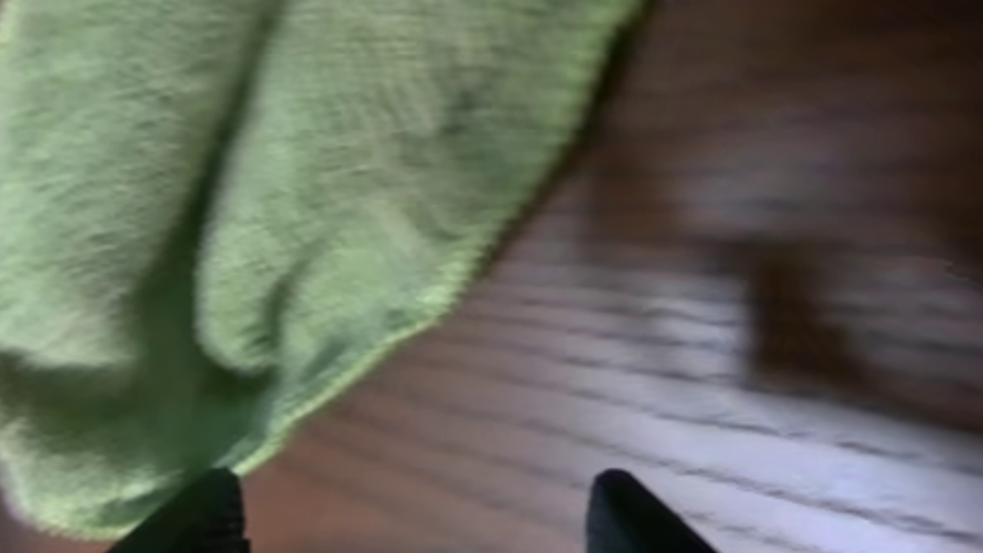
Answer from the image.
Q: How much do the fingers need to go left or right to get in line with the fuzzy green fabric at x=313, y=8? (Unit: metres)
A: Centering the tool tip on the fuzzy green fabric at x=313, y=8 calls for a sideways translation of 0.013 metres left.
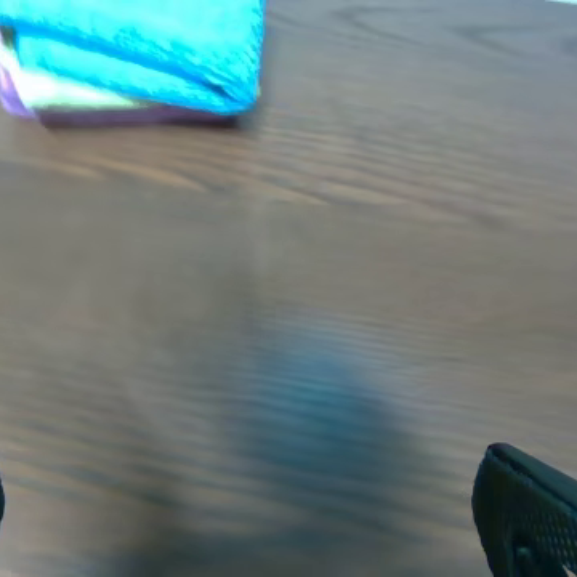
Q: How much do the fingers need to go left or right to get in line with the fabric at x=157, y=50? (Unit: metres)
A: Centering the tool tip on the fabric at x=157, y=50 calls for a sideways translation of 0.037 metres left.
